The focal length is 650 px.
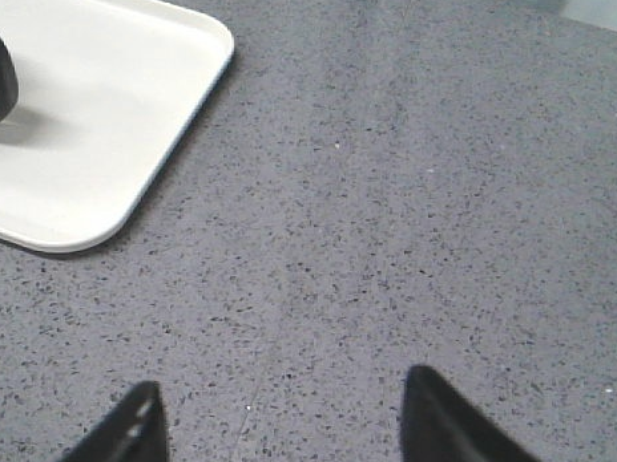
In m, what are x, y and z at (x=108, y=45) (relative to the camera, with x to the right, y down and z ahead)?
(-0.132, -0.122, 0.432)

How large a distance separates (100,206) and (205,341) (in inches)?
3.87

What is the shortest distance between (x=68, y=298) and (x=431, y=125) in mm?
252

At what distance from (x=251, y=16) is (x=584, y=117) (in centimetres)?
24.4

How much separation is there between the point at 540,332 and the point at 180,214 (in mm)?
195

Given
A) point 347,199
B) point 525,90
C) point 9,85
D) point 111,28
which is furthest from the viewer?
point 525,90

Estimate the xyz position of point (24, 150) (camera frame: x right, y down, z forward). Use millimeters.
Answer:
(-158, -45, 360)

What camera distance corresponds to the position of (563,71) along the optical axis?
0.496m

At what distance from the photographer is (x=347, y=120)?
0.422 m

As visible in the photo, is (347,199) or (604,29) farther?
(604,29)

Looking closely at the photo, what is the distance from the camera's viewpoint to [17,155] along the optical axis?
14.04 inches

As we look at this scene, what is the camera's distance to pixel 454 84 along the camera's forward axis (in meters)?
0.466

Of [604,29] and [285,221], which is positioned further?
[604,29]

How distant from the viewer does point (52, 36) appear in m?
0.429

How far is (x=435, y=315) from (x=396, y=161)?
0.112 m

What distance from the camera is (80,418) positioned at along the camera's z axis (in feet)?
0.876

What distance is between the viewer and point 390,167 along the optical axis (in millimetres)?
398

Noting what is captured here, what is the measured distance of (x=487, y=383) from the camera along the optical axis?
311 millimetres

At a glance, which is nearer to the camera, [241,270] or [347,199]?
[241,270]

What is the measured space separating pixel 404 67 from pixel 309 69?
0.230 ft

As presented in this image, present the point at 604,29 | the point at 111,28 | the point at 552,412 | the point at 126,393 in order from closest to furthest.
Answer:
1. the point at 126,393
2. the point at 552,412
3. the point at 111,28
4. the point at 604,29

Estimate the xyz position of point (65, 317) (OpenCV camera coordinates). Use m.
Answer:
(-0.112, 0.040, 0.297)

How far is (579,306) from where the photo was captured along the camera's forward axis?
1.152 feet
